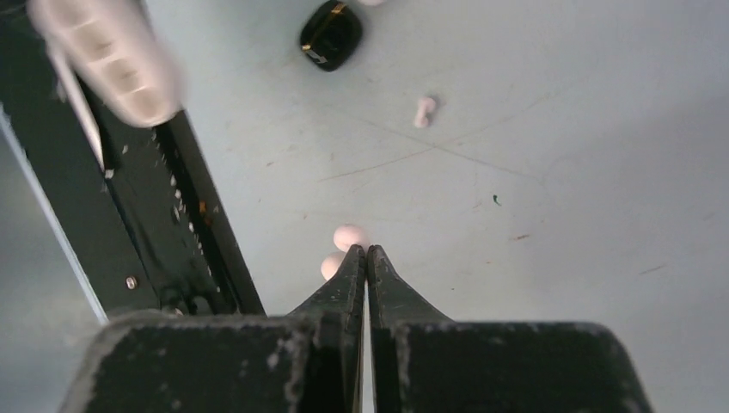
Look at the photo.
Input: What's the camera's distance to the point at (93, 330)? Tell me briefly.
Output: The depth of the point at (93, 330) is 37.4 cm.
Input: How far does the point at (516, 246) lie from the point of view of this shot? Answer in a sentence.
Output: The range from the camera to the point at (516, 246) is 36.4 cm.
Input: Please report the distance between the lens and the point at (685, 323). Answer in a sentence.
Output: Judging by eye, the point at (685, 323) is 38.5 cm from the camera.
Input: Compare the depth of the point at (375, 261) and the point at (248, 44); which is closer to the camera? Answer in a sentence.
Output: Looking at the point at (375, 261) and the point at (248, 44), the camera sits closer to the point at (375, 261).
Input: Find the real distance, not the image one, between the point at (180, 249) and the point at (516, 246). Answer in a sentence.
Output: Between the point at (180, 249) and the point at (516, 246), the distance is 32.8 cm.
